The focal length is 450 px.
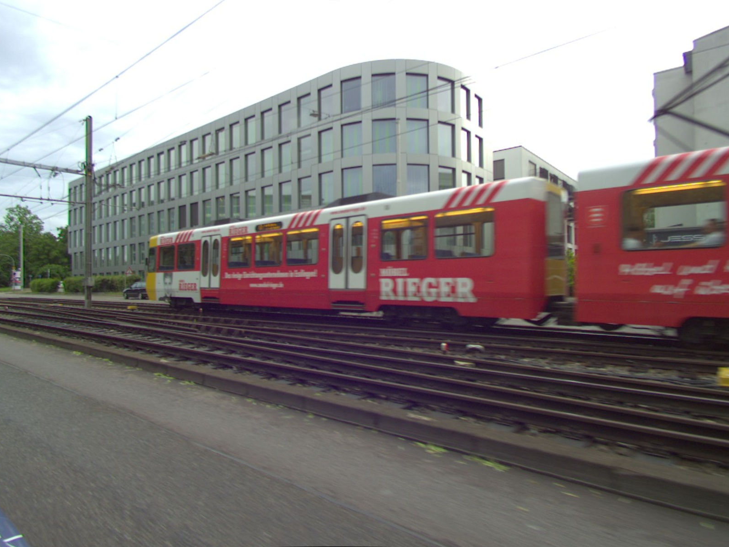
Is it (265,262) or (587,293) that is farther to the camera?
(265,262)

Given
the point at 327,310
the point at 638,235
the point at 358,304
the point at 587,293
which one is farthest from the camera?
the point at 327,310

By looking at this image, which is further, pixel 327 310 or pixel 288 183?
pixel 288 183

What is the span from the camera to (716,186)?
9.70m

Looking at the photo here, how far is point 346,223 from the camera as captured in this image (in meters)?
13.1

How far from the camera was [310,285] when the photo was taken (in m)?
13.9

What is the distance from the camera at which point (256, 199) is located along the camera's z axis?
43.0 metres

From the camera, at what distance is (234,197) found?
46.1 meters

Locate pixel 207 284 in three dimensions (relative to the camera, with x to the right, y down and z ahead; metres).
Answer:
(-6.24, 0.41, 17.66)

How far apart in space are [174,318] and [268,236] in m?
4.82

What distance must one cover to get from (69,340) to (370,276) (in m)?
7.36

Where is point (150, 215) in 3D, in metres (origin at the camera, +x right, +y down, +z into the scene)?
(-27.48, -7.25, 56.75)

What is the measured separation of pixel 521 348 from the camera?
848 cm

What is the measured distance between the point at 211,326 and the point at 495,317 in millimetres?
7599

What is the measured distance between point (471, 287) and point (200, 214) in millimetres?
44289

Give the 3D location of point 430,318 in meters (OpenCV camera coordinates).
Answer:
(1.67, 1.12, 11.72)

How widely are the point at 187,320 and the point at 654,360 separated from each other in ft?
45.5

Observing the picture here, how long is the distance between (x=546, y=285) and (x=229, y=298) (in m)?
12.1

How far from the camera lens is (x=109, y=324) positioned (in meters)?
13.7

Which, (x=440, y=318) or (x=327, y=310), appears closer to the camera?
(x=440, y=318)

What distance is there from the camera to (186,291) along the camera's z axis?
61.1 feet

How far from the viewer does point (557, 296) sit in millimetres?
9395

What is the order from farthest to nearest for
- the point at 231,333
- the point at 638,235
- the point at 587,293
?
1. the point at 231,333
2. the point at 587,293
3. the point at 638,235
